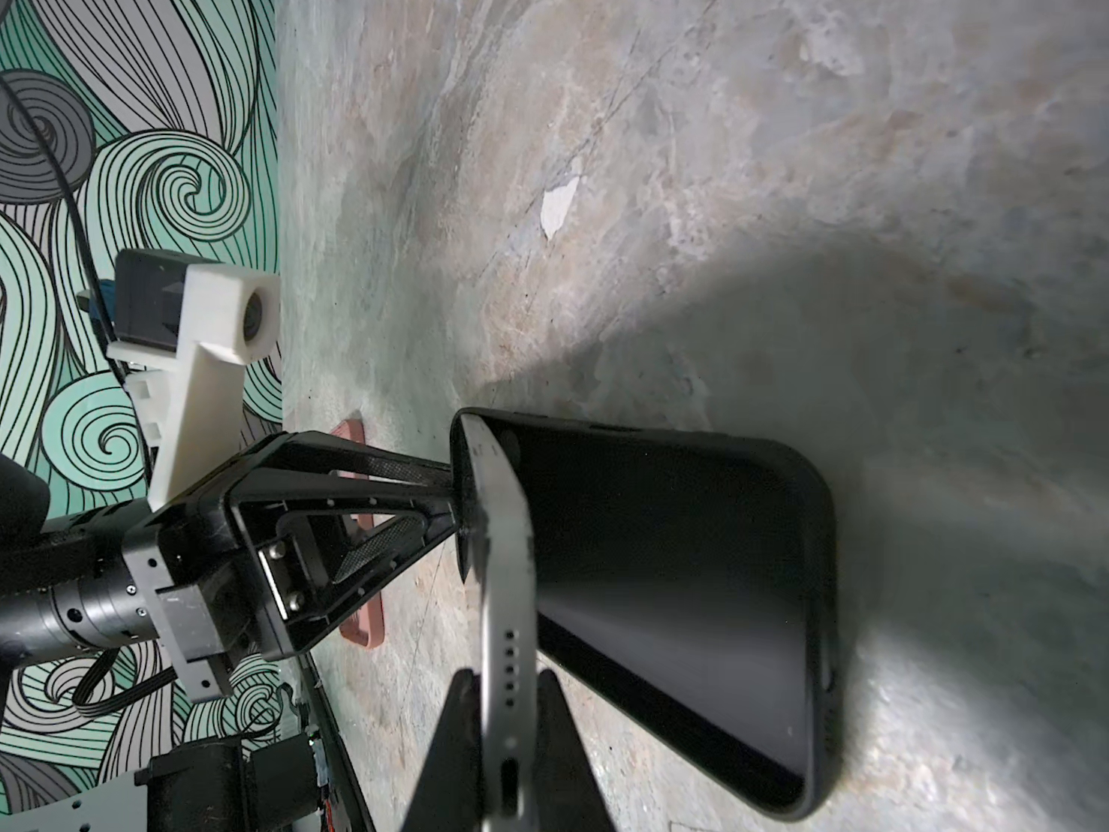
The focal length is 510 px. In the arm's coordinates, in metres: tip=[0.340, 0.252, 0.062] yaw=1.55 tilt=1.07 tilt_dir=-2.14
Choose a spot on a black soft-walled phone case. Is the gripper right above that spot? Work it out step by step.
Black soft-walled phone case: at (809, 626)
Where the gripper would land: (685, 628)
Gap right in the image: about 0.029 m
Gap up in the image: about 0.010 m
Image right, in the arm's axes = (cos(yaw), sin(yaw)) = (cos(1.55), sin(1.55)) = (0.021, 1.000)
Image up, in the arm's axes = (-sin(yaw), cos(yaw)) = (-1.000, 0.021)
Move = gap right * image right + gap up * image up = 0.029 * (0.021, 1.000) + 0.010 * (-1.000, 0.021) = (-0.009, 0.029) m
New position = tip + move = (0.340, 0.252) + (-0.009, 0.029) = (0.331, 0.281) m
Distance to move = sqrt((-0.009)^2 + 0.029^2) = 0.030 m
Lined up (within 0.02 m)? 0.030 >= 0.02, so no
